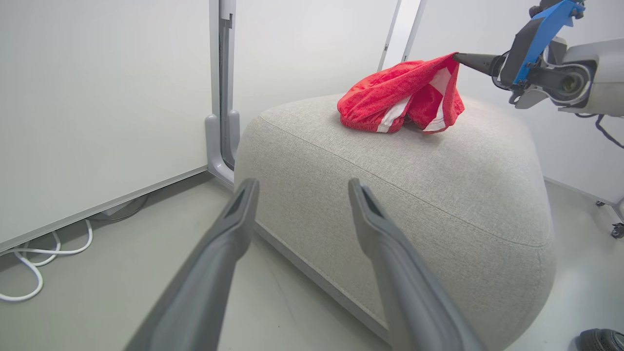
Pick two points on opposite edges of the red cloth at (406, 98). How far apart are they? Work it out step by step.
Real size ≈ 18.7 cm
Endpoints: (339, 111), (456, 90)
Size in pixels = √((456 - 339)² + (111 - 90)²) = 119 px
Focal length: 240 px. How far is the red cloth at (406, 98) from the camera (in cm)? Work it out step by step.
Distance = focal length × real size / size in pixels = 240 × 18.7 / 119 = 37.7 cm
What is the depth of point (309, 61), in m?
0.941
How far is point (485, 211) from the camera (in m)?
0.292
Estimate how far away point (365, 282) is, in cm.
37.1
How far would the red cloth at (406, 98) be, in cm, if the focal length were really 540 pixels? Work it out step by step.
Distance = focal length × real size / size in pixels = 540 × 18.7 / 119 = 84.9 cm
